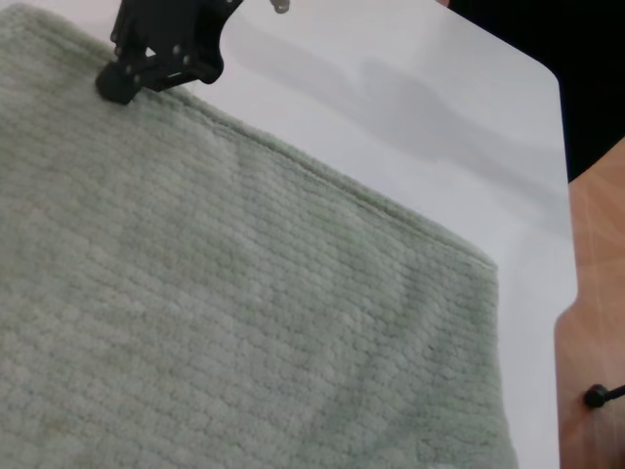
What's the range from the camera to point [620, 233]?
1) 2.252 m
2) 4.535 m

1

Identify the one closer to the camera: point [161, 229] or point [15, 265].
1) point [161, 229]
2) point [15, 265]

2

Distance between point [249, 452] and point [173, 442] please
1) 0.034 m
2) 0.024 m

1

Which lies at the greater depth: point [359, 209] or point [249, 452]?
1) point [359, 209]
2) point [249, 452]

1

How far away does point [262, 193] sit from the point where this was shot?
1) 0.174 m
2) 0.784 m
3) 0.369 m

3

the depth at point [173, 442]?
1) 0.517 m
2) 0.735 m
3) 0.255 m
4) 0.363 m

3

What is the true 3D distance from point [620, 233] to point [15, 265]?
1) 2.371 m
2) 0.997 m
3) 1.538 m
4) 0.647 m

1

